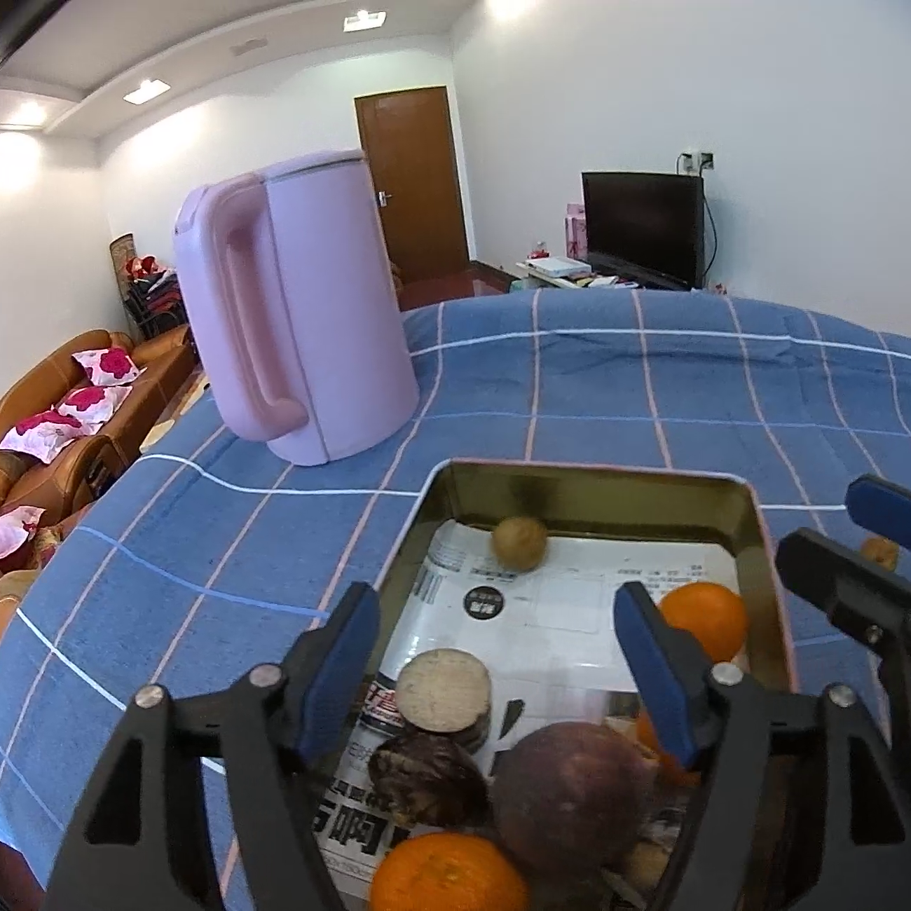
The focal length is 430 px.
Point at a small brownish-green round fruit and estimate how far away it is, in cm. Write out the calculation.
Location: (520, 539)
Edge pixels: (519, 516), (519, 571)
Apparent size = 571 - 516 = 55 px
True size ≈ 2.5 cm
Distance = focal length × true size / apparent size = 430 × 2.5 / 55 = 19.5 cm
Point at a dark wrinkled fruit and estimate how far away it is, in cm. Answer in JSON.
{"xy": [430, 783], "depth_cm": 10.2}
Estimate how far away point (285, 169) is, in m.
0.180
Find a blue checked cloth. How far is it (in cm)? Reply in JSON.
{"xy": [197, 570], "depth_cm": 21.6}
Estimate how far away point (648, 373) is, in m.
0.321
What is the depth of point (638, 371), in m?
0.323
